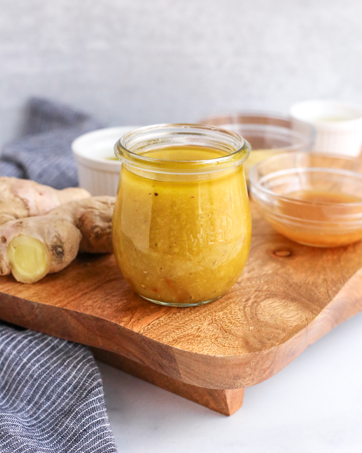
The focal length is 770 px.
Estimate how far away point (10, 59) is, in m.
0.78
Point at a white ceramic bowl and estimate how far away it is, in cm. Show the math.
Position in the image: (98, 159)
Edges: (94, 195), (104, 128)
Apparent span = √((104 − 94)² + (195 − 128)²) = 68 px
Real span ≈ 4.6 cm
Distance = focal length × real span ÷ apparent span = 770 × 4.6 ÷ 68 = 52.1 cm
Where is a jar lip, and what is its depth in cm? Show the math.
Position in the image: (186, 131)
Edges: (116, 143), (249, 146)
Apparent span = √((249 − 116)² + (146 − 143)²) = 133 px
Real span ≈ 6.6 cm
Distance = focal length × real span ÷ apparent span = 770 × 6.6 ÷ 133 = 38.2 cm
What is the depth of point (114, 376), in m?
0.42
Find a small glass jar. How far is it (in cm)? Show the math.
Position in the image: (181, 212)
Edges: (180, 306), (183, 124)
Apparent span = √((183 − 180)² + (306 − 124)²) = 182 px
Real span ≈ 8.7 cm
Distance = focal length × real span ÷ apparent span = 770 × 8.7 ÷ 182 = 36.8 cm
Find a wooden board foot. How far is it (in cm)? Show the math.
Position in the image: (175, 385)
Edges: (91, 348), (239, 407)
Apparent span = √((239 − 91)² + (407 − 348)²) = 159 px
Real span ≈ 8.2 cm
Distance = focal length × real span ÷ apparent span = 770 × 8.2 ÷ 159 = 39.7 cm
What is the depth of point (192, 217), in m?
0.36
